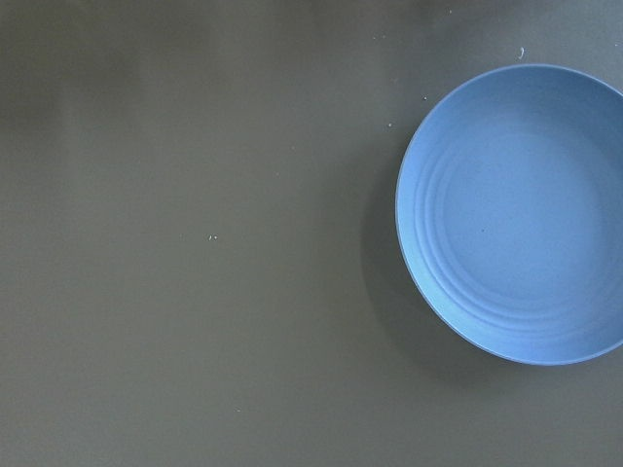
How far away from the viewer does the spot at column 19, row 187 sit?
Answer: 34.1 cm.
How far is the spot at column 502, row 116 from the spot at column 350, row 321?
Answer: 20.6 cm.
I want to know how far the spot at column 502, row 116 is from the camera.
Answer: 36.7 cm.
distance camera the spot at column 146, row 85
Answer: 35.3 cm.
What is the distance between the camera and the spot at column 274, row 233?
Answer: 35.1 cm.
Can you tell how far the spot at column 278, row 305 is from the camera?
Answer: 34.7 cm.
